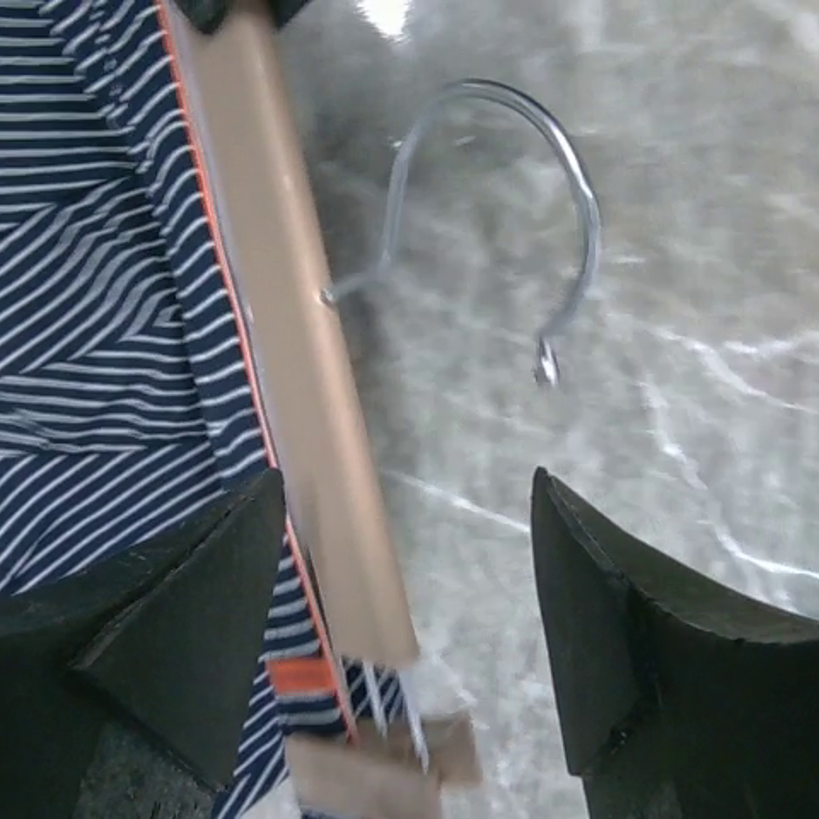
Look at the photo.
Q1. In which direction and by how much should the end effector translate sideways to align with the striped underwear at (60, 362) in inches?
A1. Left 5.2 in.

